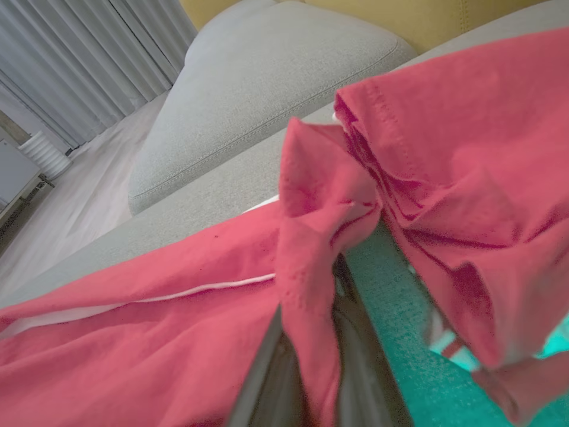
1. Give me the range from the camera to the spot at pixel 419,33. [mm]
About 452mm.
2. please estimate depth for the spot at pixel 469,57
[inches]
About 4.8in.
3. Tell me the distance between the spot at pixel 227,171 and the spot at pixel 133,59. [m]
About 3.525m.
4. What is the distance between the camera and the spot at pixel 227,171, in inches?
About 11.4in.
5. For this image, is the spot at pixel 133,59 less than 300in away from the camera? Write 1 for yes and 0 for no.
1
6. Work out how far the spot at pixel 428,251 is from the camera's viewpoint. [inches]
About 3.7in.
